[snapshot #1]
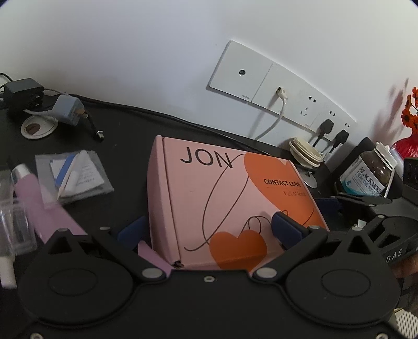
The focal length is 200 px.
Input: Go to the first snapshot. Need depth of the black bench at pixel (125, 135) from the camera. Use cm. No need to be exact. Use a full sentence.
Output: Judging by eye, the black bench at pixel (125, 135) is 24 cm from the camera.
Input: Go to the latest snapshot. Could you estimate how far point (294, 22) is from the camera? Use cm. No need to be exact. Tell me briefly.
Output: The depth of point (294, 22) is 24 cm.
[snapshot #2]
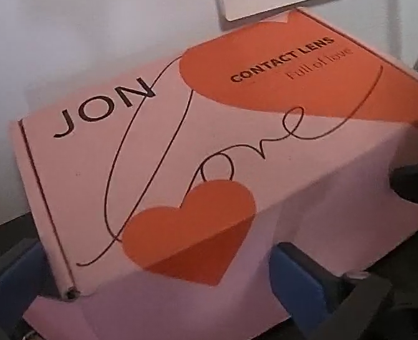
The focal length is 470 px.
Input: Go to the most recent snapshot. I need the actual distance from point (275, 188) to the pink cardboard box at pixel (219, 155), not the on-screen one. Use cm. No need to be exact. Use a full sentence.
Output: As the crow flies, point (275, 188) to the pink cardboard box at pixel (219, 155) is 3 cm.
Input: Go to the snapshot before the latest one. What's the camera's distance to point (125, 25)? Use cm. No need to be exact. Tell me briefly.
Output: The distance between the lens and point (125, 25) is 21 cm.
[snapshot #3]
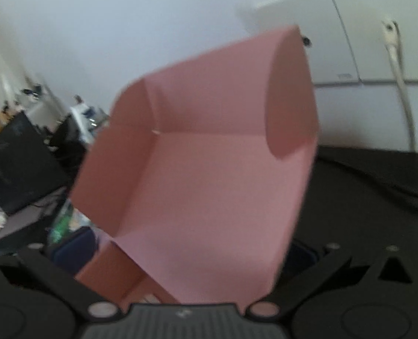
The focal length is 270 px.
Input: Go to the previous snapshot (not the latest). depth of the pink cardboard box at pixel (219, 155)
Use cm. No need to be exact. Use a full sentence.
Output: The estimated depth of the pink cardboard box at pixel (219, 155) from the camera is 17 cm.
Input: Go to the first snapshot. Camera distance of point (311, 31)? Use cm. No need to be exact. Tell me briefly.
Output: In camera coordinates, point (311, 31) has a depth of 25 cm.
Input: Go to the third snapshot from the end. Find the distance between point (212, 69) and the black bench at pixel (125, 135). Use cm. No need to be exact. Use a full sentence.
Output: Measured point to point, point (212, 69) and the black bench at pixel (125, 135) are 17 cm apart.
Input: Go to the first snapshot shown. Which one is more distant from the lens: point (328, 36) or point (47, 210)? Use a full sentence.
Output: As for point (328, 36) and point (47, 210), the farther away is point (328, 36).
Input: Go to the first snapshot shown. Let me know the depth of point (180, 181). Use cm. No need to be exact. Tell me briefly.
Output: Measured from the camera, point (180, 181) is 14 cm away.
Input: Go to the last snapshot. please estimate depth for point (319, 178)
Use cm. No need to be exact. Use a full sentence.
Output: Seen from the camera, point (319, 178) lies at a depth of 25 cm.
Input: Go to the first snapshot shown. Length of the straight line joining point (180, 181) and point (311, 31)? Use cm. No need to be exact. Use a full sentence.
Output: The vector from point (180, 181) to point (311, 31) has a length of 35 cm.
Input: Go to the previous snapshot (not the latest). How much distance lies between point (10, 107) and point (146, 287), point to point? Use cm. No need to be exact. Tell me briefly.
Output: distance from point (10, 107) to point (146, 287) is roughly 14 cm
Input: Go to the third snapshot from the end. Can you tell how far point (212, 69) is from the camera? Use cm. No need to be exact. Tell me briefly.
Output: The camera sees point (212, 69) at a depth of 29 cm.
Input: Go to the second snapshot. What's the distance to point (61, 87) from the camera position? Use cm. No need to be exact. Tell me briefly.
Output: Point (61, 87) appears at a camera distance of 23 cm.
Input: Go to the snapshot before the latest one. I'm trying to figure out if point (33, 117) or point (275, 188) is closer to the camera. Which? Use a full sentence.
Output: Of point (33, 117) and point (275, 188), the lower depth value goes to point (275, 188).
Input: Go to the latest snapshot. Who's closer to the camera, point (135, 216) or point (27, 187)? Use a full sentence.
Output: Of point (135, 216) and point (27, 187), the one in front from the camera's view is point (135, 216).
